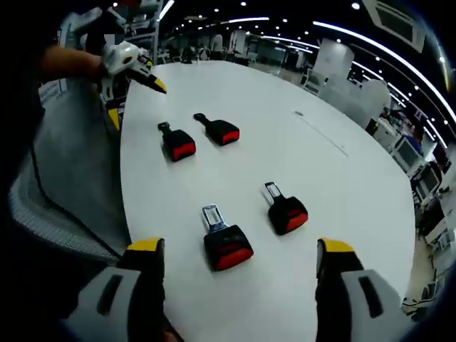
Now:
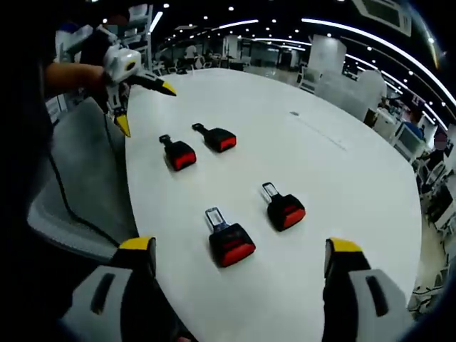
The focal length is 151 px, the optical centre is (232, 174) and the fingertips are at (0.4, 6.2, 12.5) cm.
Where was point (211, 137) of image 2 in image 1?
[213, 129]
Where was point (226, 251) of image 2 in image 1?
[221, 254]
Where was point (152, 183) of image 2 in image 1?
[146, 173]
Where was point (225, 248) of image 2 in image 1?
[221, 251]
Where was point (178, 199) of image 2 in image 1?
[173, 193]
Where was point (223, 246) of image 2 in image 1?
[219, 248]
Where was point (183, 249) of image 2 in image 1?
[176, 249]
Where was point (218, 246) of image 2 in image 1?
[213, 248]
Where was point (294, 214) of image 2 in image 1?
[297, 218]
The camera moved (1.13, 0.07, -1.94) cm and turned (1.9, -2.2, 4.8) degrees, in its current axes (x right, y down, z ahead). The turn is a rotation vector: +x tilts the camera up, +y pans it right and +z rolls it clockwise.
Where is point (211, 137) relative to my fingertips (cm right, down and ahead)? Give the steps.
Same point in image 1: (213, 129)
Lens distortion: small
Corrected for the turn = (213, 129) rotated by (-1.9, 2.2, -4.8) degrees = (216, 136)
Parallax in x = 216 - 211 = 5 px, too small to triangulate
Depth by eye ≈ 33.1 cm
Right of the camera = (x - centre x) * depth / focal length = (211 - 232) * 33.1 / 151 = -4.6 cm
Down from the camera = (y - centre y) * depth / focal length = (137 - 174) * 33.1 / 151 = -8.1 cm
Offset = (right, down, depth) - fingertips = (-4.6, -8.1, 33.1) - (0.4, 6.2, 12.5) = (-5.0, -14.3, 20.6) cm
Is that point where the fingertips would close? no
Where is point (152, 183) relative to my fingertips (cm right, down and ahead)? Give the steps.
Same point in image 1: (146, 173)
Lens distortion: too large to triangulate
Depth by eye ≈ 26.4 cm
Right of the camera ≈ -15.6 cm
Down from the camera ≈ 1.8 cm
Offset = (right, down, depth) - fingertips = (-15.6, 1.8, 26.4) - (0.4, 6.2, 12.5) = (-16.0, -4.4, 13.9) cm
Is that point where the fingertips would close? no
